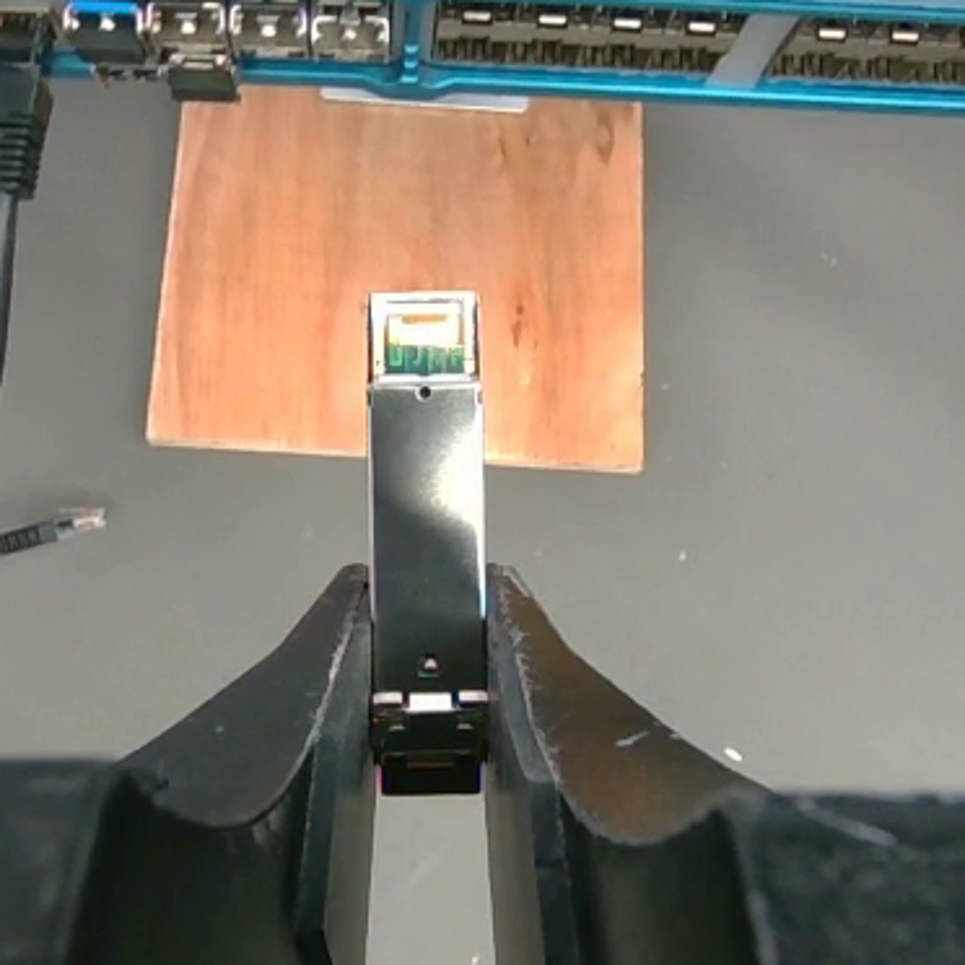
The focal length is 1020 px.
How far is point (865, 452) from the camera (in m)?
0.481
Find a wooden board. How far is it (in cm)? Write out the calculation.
Position in the image: (315, 201)
Opposite edges: (168, 260), (642, 288)
Span in pixels = sqrt((642 - 168)^2 + (288 - 260)^2) = 475 px
Physical span ≈ 22.1 cm
Distance = focal length * physical span / span in pixels = 1020 * 22.1 / 475 = 47.5 cm
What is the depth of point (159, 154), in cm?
48.1
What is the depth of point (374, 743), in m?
0.122
